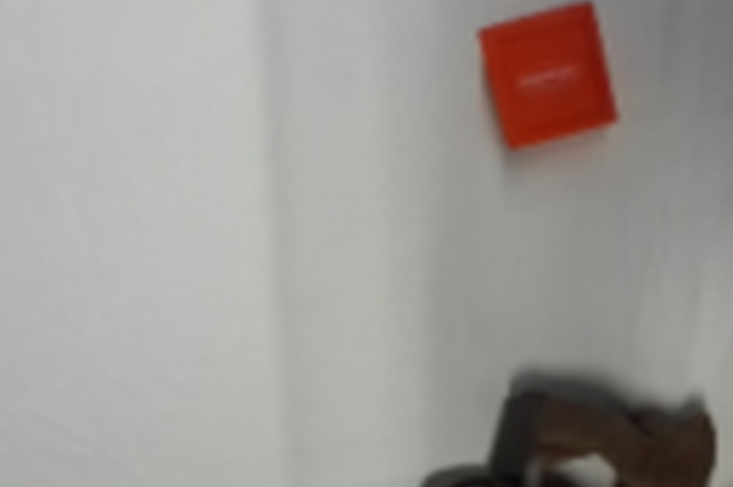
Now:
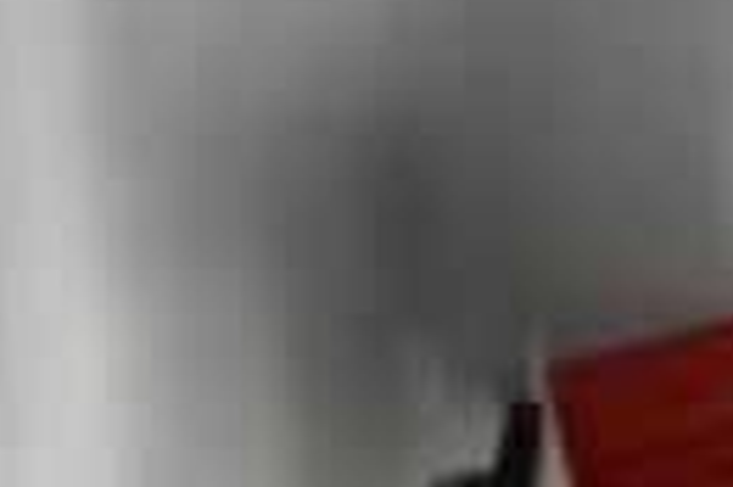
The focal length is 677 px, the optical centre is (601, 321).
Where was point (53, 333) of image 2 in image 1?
[292, 24]
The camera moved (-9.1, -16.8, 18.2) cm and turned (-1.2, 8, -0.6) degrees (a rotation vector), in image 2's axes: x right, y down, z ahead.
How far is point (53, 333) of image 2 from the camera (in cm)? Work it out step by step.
Match in image 1: (292, 24)
Lens distortion: small
Corrected for the turn = (292, 24) rotated by (1.2, -8, 0.6) degrees = (169, -22)
Shift in y = -22 − 333 = -355 px
Pixels from centre = -22 − 321 = -343 px
Depth = (focal length × move down − pixels from centre × move ahead) / shift = (677 × (-16.8) − (-343) × 18.2) / (-355) = (-11373.6 − (-6242.6)) / (-355) = -5131 / (-355) = 14.5 cm
